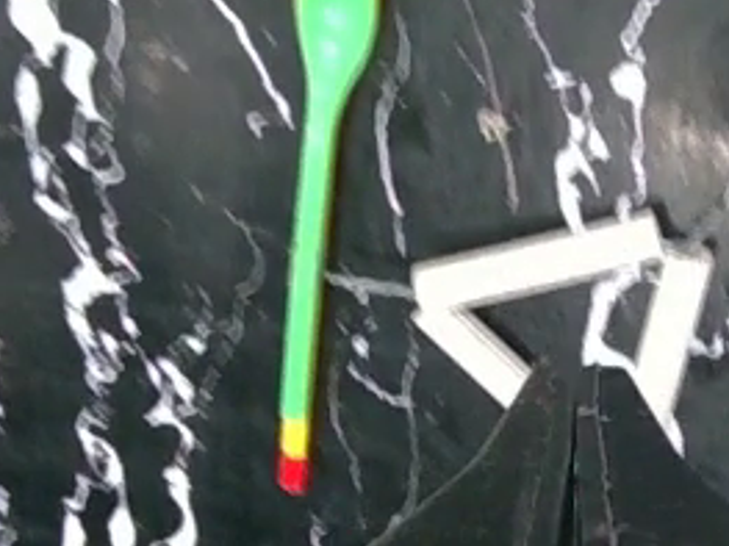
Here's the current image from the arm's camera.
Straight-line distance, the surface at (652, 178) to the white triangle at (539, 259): 0.03 meters.
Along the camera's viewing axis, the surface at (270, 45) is 0.28 meters out.
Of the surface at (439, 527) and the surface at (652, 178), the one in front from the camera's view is the surface at (439, 527).
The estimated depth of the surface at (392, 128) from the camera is 0.27 meters.
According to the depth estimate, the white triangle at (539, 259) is 0.26 meters from the camera.
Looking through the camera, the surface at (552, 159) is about 0.26 meters away.
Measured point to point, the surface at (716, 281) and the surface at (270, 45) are 0.11 meters apart.
